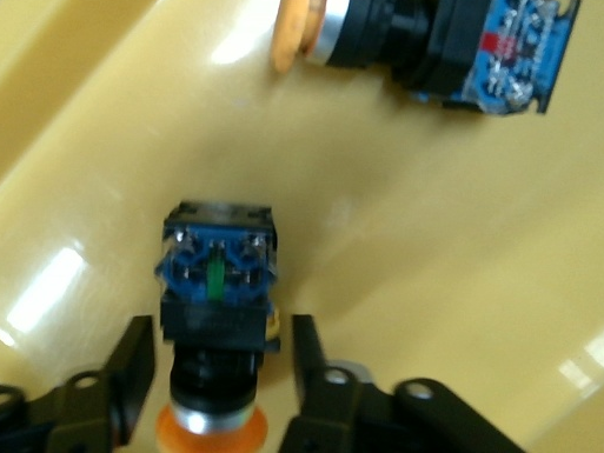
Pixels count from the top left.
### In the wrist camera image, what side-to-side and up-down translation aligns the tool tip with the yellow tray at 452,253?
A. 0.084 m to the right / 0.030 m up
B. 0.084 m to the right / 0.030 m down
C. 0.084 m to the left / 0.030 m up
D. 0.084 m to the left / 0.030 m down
A

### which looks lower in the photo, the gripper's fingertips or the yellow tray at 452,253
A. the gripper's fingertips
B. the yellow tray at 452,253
A

